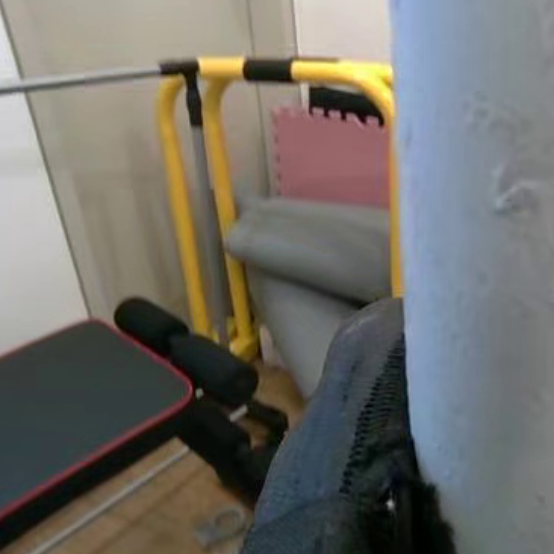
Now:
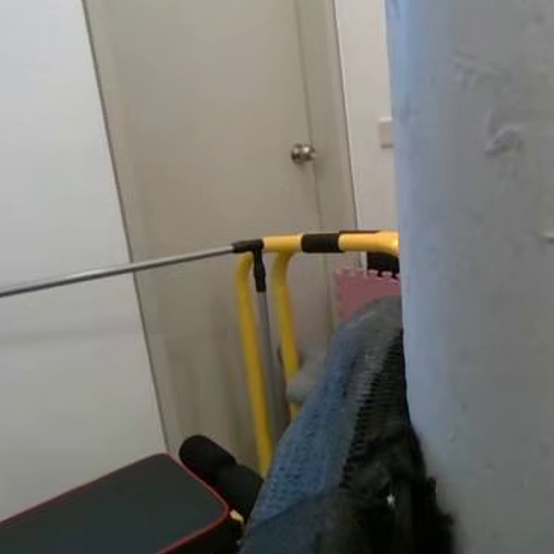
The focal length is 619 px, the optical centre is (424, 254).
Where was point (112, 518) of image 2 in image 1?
[39, 394]
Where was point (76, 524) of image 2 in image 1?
out of view
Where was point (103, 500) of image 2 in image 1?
[24, 372]
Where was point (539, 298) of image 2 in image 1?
moved
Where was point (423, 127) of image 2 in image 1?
moved
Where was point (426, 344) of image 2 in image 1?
moved
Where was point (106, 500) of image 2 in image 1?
[28, 372]
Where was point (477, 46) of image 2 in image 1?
moved
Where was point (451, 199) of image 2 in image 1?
moved
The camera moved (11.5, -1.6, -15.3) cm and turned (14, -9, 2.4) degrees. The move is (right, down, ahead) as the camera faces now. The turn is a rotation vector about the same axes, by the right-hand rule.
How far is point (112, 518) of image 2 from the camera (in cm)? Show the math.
Match in image 1: (39, 394)
Lens distortion: small
Without the rotation = (39, 394) rotated by (-14, 9, -2.4) degrees = (145, 561)
Parallax in y = 561 - 518 = 43 px
Pixels from centre = 561 - 254 = 307 px
Depth = (focal length * move down - pixels from centre * move ahead) / parallax = (619 * (-1.6) - 307 * (-15.3)) / 43 = (-990.4 - (-4697.1)) / 43 = 3706.7 / 43 = 86.2 cm
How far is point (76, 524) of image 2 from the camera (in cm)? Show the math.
Match in image 1: out of view, so can't triangulate
Depth ≈ 86.6 cm
